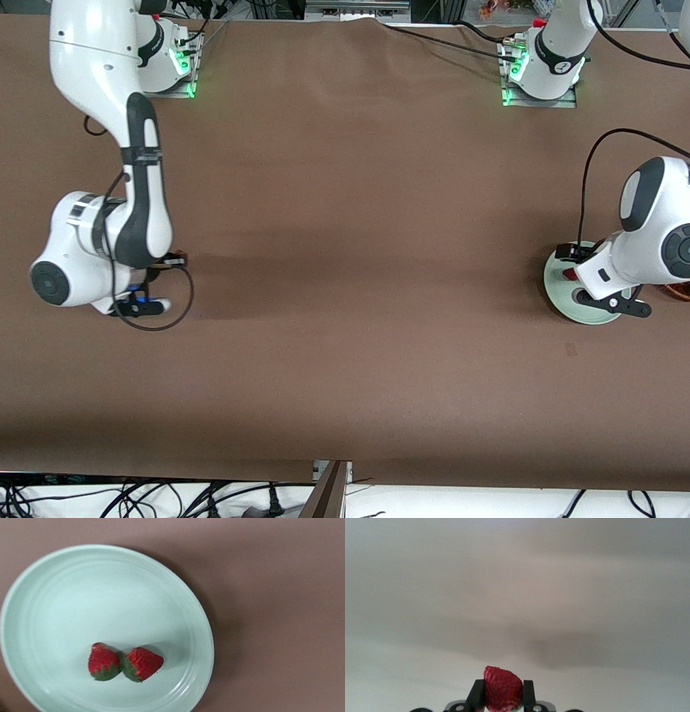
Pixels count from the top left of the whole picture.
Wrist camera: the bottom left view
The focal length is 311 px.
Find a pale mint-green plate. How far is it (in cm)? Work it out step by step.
Position in the image: (50, 599)
Opposite edges: (16, 581), (197, 702)
Size in pixels = sqrt((197 - 16)^2 + (702 - 581)^2) = 218 px
Real size ≈ 19.5 cm
Distance from the camera = focal length * real size / size in pixels = 311 * 19.5 / 218 = 27.8 cm
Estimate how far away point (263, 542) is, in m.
0.266
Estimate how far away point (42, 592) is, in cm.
28.4
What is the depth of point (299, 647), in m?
0.302
